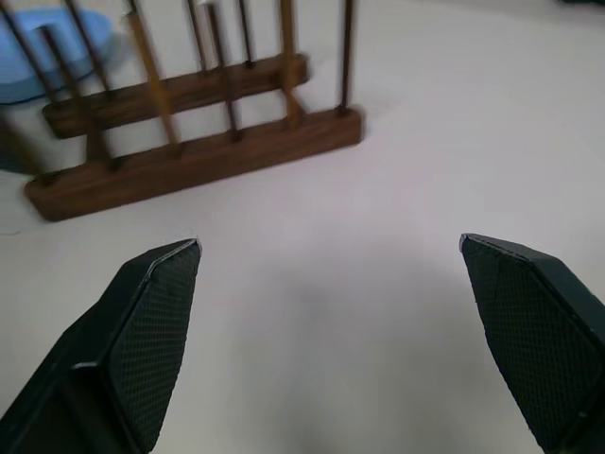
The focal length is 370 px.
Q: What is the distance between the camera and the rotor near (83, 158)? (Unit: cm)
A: can't see any rotor
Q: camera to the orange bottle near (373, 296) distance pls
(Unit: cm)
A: not in view
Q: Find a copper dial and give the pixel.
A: can't see any copper dial
